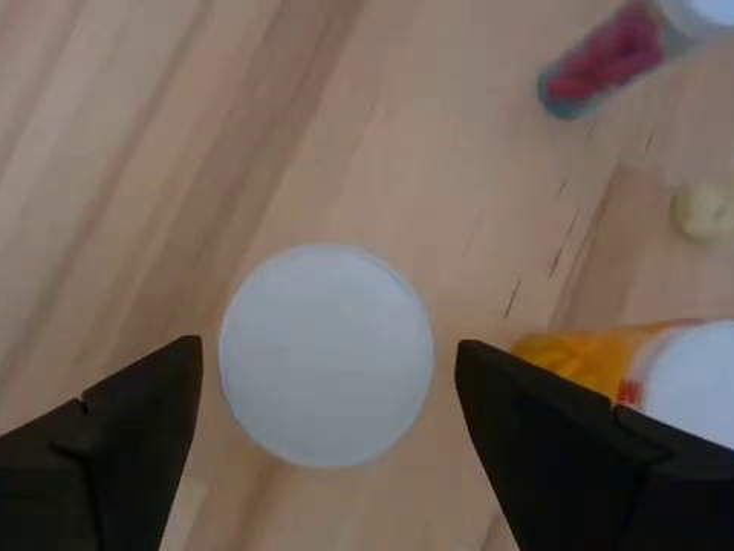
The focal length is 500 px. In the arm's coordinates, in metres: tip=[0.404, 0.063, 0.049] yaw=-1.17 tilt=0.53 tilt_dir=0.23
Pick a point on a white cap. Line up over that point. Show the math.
White cap: at (713, 377)
Where the gripper would land: (339, 366)
Offset right in the image ≈ 0.085 m
Offset up in the image ≈ -0.002 m
Image right, in the arm's axes = (cos(yaw), sin(yaw)) = (cos(-1.17), sin(-1.17)) = (0.390, -0.921)
Image up, in the arm's axes = (-sin(yaw), cos(yaw)) = (0.921, 0.390)
Move = offset right * image right + offset up * image up = 0.085 * (0.390, -0.921) + (-0.002) * (0.921, 0.390) = (0.031, -0.079) m
Goal = tip + move = (0.404, 0.063) + (0.031, -0.079) = (0.435, -0.016) m
Length of the move = sqrt(0.031^2 + (-0.079)^2) = 0.085 m
Lined up before moving (within 0.02 m)? 0.085 >= 0.02, so no
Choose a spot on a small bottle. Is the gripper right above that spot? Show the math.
Small bottle: at (655, 29)
Where the gripper would land: (339, 366)
Offset right in the image ≈ 0.091 m
Offset up in the image ≈ 0.092 m
Image right, in the arm's axes = (cos(yaw), sin(yaw)) = (cos(-1.17), sin(-1.17)) = (0.390, -0.921)
Image up, in the arm's axes = (-sin(yaw), cos(yaw)) = (0.921, 0.390)
Move = offset right * image right + offset up * image up = 0.091 * (0.390, -0.921) + 0.092 * (0.921, 0.390) = (0.120, -0.048) m
Goal = tip + move = (0.404, 0.063) + (0.120, -0.048) = (0.524, 0.015) m
Length of the move = sqrt(0.120^2 + (-0.048)^2) = 0.129 m
Lined up (within 0.02 m)? 0.129 >= 0.02, so no
